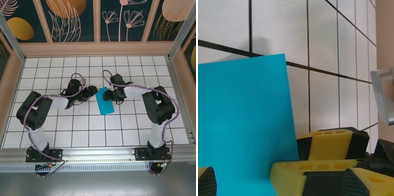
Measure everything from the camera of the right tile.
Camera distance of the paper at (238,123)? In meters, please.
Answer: 0.152 m
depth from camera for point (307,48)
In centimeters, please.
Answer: 25.5 cm
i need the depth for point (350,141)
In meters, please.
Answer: 0.220 m
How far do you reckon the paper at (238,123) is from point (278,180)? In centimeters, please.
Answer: 5.1 cm
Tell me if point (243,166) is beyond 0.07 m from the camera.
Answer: yes
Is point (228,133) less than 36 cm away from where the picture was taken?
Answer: yes
